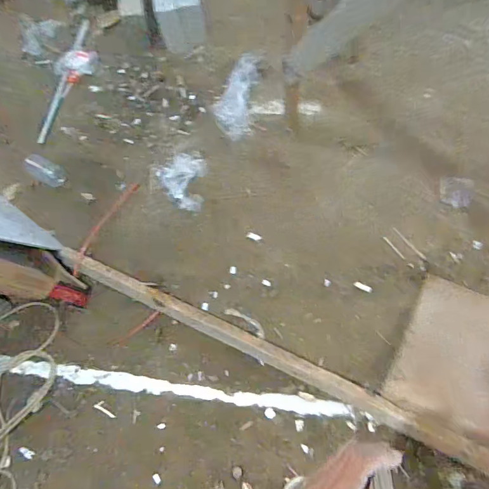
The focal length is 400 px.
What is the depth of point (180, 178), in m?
1.663
